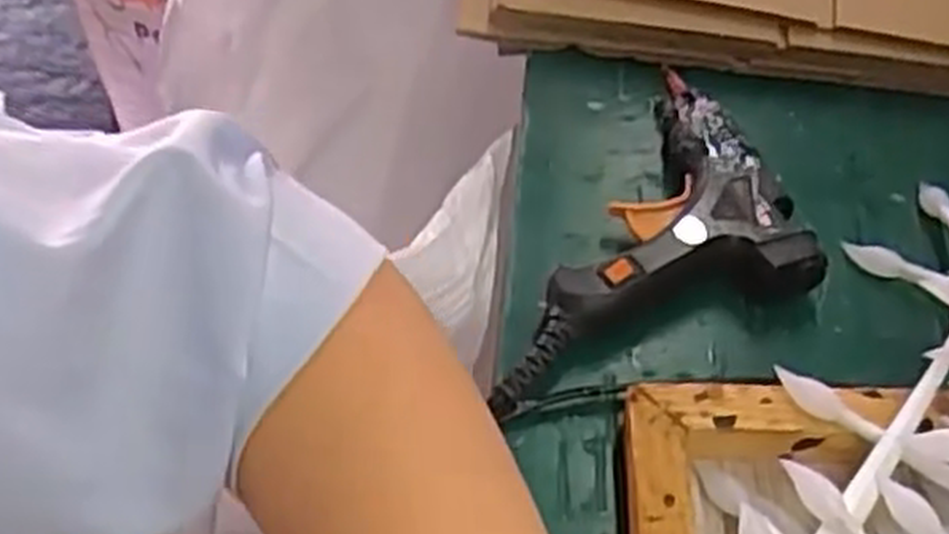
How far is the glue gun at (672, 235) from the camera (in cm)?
40.7
